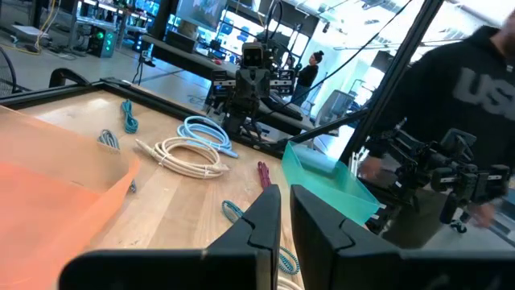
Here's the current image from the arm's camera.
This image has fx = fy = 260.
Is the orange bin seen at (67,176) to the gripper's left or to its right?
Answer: left
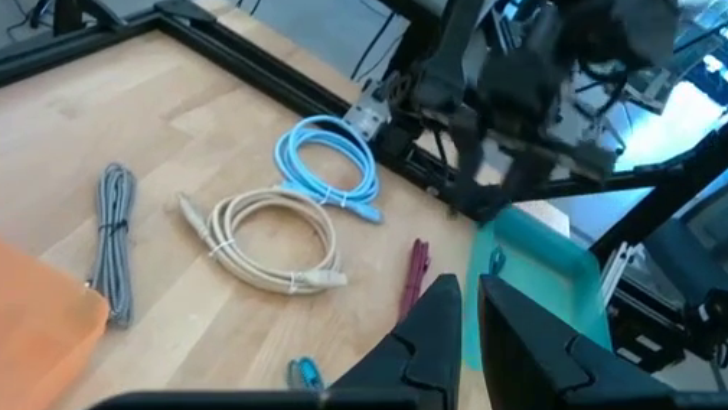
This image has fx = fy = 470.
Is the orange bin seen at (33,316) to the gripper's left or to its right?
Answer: left
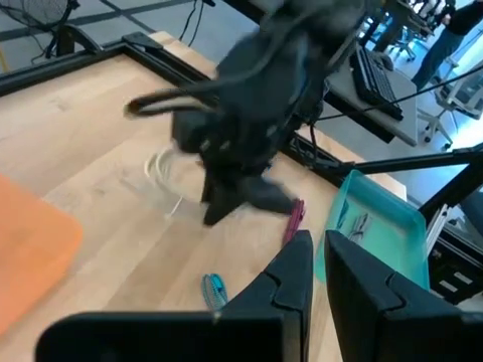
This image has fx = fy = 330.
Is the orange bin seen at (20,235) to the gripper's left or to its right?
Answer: left
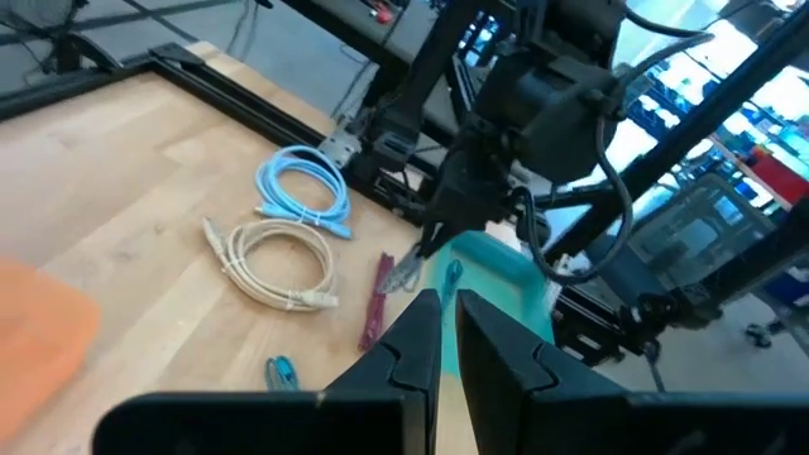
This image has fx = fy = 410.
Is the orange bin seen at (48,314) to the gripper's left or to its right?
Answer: left
